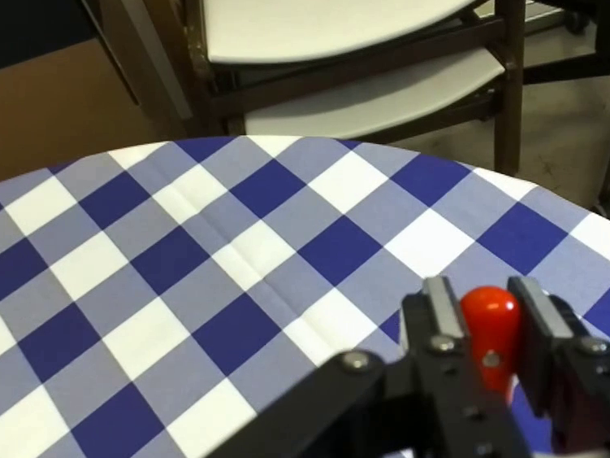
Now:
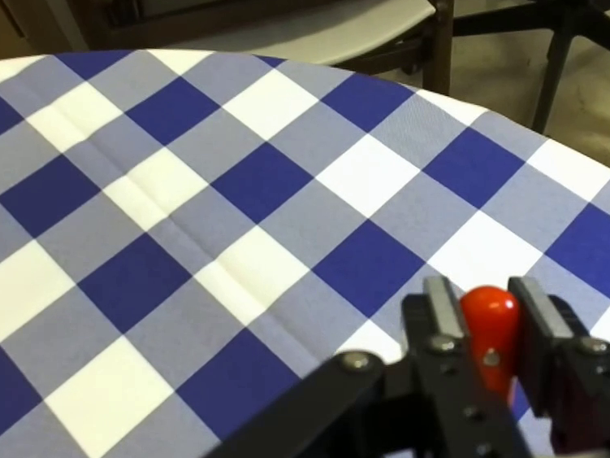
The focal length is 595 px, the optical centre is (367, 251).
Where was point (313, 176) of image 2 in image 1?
[382, 246]
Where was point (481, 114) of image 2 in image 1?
[530, 190]
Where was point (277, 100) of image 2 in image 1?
[353, 178]
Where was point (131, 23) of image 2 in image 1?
[228, 91]
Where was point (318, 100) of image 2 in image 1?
[388, 178]
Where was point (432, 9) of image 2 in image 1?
[501, 68]
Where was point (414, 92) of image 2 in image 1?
[471, 170]
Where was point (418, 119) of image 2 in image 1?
[474, 195]
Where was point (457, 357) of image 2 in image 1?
on the gripper
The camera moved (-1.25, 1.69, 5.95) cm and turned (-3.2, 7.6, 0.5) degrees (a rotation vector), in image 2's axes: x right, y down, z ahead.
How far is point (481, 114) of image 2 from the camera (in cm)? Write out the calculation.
In image 1: (530, 190)
Lens distortion: small
Without the rotation = (530, 190) rotated by (3.2, -7.6, -0.5) degrees = (448, 157)
Shift in y = 157 − 114 = 43 px
Pixels from centre = 157 − 251 = -94 px
Depth = (focal length × move down − pixels from centre × move ahead) / shift = (595 × 1.69 − (-94) × 5.95) / 43 = (1005.55 − (-559.3)) / 43 = 1564.85 / 43 = 36.4 cm
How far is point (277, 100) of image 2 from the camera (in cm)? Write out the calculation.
In image 1: (353, 178)
Lens distortion: small
Without the rotation = (353, 178) rotated by (3.2, -7.6, -0.5) degrees = (272, 143)
Shift in y = 143 − 100 = 43 px
Pixels from centre = 143 − 251 = -108 px
Depth = (focal length × move down − pixels from centre × move ahead) / shift = (595 × 1.69 − (-108) × 5.95) / 43 = (1005.55 − (-642.6)) / 43 = 1648.15 / 43 = 38.3 cm
